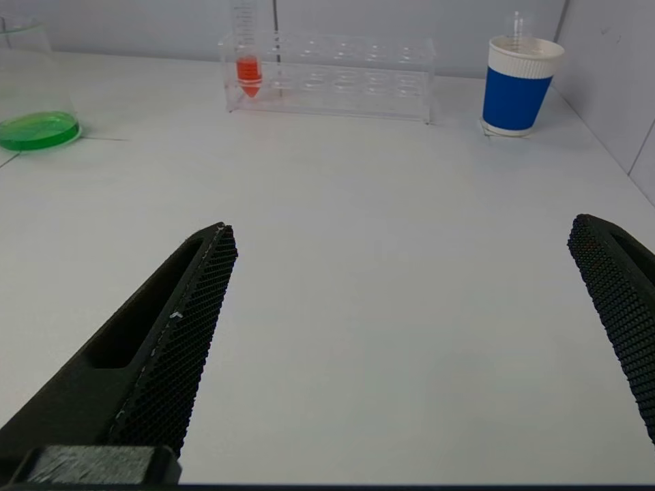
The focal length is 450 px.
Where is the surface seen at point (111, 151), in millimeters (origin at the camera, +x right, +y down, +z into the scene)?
(-208, -92, 452)

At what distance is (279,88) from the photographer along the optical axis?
54.3 cm

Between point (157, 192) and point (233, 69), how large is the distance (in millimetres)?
209

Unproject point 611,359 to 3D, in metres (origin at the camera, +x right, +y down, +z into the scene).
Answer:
(0.170, 0.069, 0.250)

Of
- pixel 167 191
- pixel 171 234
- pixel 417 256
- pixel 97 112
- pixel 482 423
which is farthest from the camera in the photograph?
pixel 97 112

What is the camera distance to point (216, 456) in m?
0.21

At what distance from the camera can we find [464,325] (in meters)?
0.27

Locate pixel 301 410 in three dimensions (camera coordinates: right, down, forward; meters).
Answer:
(-0.013, 0.085, 0.231)

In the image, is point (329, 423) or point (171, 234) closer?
point (329, 423)

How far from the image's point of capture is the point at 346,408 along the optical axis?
0.23 metres

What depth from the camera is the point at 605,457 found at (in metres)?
0.20

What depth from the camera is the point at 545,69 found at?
1.409 ft

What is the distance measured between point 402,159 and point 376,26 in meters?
0.29

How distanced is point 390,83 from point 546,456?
0.49 meters

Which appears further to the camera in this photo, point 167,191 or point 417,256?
point 167,191

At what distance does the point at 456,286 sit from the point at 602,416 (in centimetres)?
11.6

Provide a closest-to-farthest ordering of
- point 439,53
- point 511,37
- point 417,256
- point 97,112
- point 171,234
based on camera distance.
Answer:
1. point 417,256
2. point 171,234
3. point 511,37
4. point 97,112
5. point 439,53

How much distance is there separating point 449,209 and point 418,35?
0.37 meters

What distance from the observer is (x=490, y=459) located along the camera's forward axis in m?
0.21

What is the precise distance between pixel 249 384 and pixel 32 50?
1.201ft

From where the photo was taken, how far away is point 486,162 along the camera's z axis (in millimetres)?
439

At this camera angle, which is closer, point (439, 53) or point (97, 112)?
point (97, 112)

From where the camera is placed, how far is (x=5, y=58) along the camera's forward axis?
39.9 cm
